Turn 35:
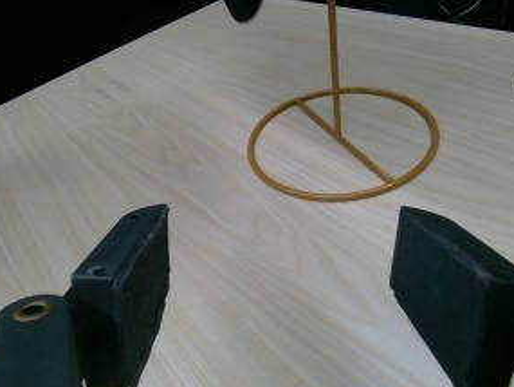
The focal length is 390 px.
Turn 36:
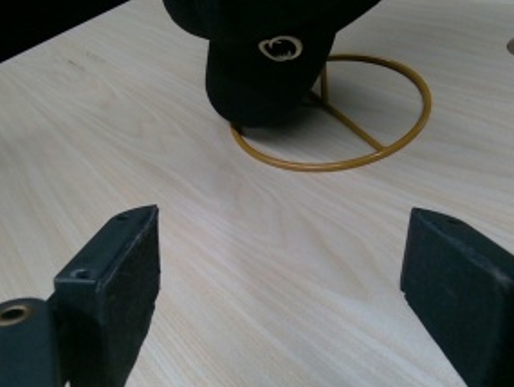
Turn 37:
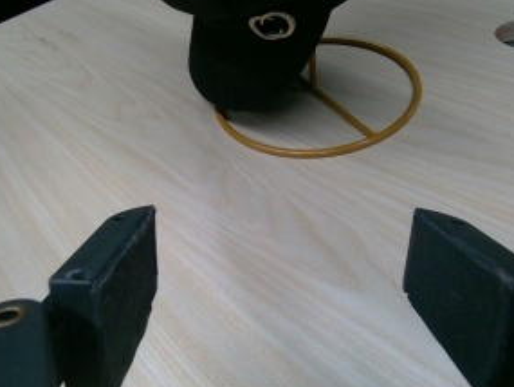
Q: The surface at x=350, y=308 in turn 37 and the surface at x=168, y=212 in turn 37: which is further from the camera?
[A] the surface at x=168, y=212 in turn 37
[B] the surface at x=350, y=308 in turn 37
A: [A] the surface at x=168, y=212 in turn 37
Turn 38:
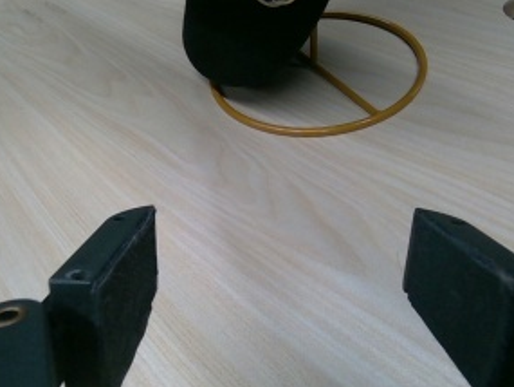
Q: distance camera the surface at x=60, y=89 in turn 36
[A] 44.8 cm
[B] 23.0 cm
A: [A] 44.8 cm
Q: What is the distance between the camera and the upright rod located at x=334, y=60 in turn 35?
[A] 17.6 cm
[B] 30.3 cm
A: [B] 30.3 cm
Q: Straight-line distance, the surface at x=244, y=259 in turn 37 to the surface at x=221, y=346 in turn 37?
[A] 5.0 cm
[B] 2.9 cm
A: [A] 5.0 cm
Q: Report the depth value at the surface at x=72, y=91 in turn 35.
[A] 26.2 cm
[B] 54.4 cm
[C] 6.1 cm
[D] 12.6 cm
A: [B] 54.4 cm
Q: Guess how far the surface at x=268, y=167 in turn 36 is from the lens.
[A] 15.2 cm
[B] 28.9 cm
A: [B] 28.9 cm
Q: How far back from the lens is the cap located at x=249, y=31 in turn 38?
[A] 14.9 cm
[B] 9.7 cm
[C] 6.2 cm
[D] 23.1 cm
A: [D] 23.1 cm
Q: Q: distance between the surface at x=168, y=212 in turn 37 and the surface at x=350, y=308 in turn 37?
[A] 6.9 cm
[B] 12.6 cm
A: [B] 12.6 cm
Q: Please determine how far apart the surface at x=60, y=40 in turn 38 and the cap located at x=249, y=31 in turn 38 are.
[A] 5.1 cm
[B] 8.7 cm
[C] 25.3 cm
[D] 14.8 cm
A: [C] 25.3 cm
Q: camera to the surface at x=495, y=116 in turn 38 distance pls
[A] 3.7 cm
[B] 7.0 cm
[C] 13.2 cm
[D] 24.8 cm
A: [D] 24.8 cm
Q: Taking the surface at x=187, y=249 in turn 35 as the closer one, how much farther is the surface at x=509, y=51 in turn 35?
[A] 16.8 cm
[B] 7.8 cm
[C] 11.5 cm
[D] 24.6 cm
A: [C] 11.5 cm
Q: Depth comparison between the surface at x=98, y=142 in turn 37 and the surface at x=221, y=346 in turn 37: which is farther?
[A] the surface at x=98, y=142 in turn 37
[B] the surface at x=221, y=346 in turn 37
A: [A] the surface at x=98, y=142 in turn 37
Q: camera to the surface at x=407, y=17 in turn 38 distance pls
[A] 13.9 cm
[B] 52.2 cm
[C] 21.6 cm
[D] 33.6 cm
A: [D] 33.6 cm
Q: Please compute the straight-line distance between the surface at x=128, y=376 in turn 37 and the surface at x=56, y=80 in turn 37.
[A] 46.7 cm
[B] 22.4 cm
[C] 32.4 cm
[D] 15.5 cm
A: [C] 32.4 cm
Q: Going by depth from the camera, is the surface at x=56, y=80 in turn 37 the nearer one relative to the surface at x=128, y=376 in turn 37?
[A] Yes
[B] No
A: [B] No
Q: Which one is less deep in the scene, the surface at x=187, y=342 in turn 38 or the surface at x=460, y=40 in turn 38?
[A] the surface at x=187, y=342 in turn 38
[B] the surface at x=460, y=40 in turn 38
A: [A] the surface at x=187, y=342 in turn 38
